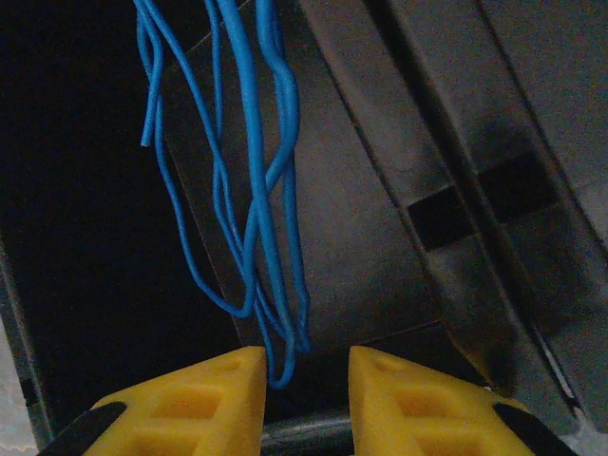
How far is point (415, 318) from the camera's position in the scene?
0.421ft

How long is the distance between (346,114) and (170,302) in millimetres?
99

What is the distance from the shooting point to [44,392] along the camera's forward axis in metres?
0.100

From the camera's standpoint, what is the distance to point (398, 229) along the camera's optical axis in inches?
5.04

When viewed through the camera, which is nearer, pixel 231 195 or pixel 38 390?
pixel 38 390

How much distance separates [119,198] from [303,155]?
7.4cm

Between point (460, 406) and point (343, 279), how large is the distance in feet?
0.249

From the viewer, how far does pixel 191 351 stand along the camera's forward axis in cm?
14.6

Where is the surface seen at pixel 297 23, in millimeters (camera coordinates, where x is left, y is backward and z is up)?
(4, -141, 77)

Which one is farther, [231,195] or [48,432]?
[231,195]

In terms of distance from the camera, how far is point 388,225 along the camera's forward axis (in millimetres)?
130

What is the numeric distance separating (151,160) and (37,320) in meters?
0.081

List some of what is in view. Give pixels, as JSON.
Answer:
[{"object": "blue cable", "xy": [256, 189]}]

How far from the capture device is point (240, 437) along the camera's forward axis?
6.5 cm

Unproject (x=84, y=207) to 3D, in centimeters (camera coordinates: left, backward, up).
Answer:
(7.9, -13.0, 0.6)

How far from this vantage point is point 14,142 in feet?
0.387

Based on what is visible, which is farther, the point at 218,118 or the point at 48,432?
the point at 218,118

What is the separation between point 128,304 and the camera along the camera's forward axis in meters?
0.131
